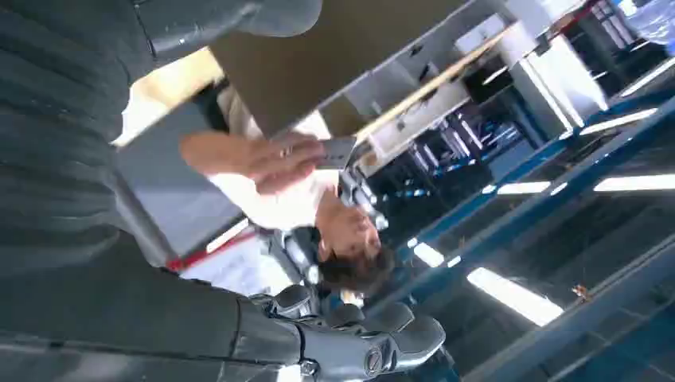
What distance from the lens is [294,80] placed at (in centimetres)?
37.4

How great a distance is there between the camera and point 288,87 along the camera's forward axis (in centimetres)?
37.6

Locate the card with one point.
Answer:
(338, 150)
